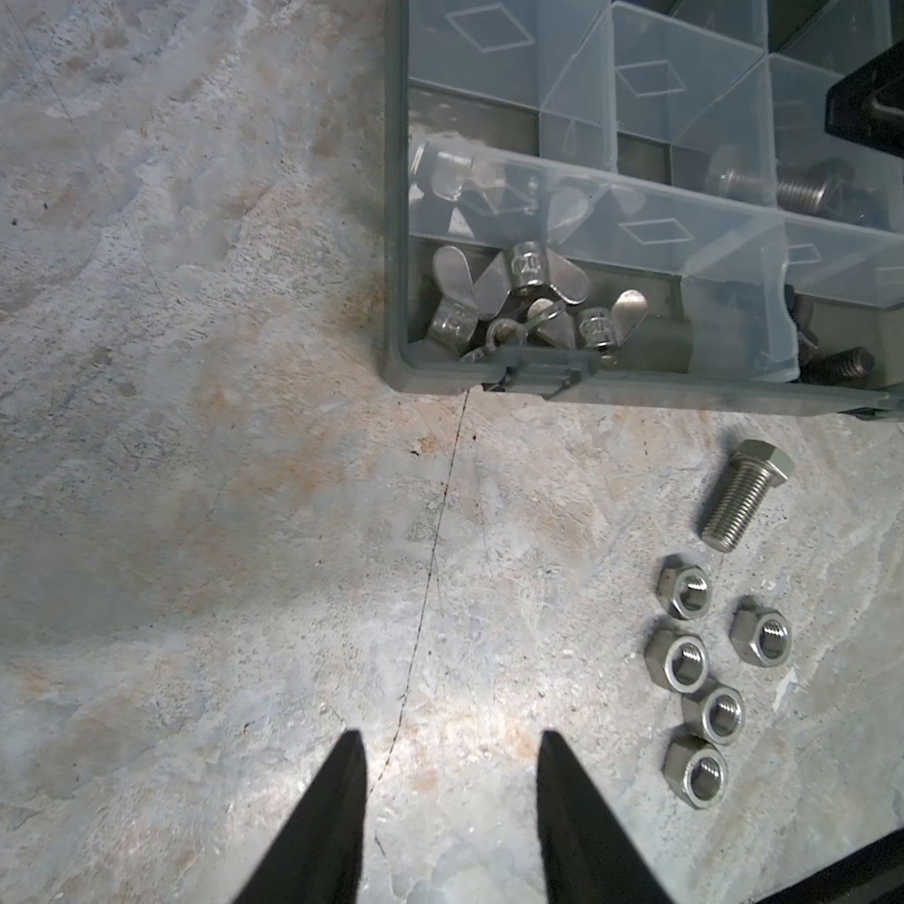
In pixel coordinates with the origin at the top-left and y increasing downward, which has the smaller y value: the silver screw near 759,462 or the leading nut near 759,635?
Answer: the silver screw
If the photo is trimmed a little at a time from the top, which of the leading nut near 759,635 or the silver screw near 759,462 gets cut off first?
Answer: the silver screw
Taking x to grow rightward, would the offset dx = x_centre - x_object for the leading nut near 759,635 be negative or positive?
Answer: negative
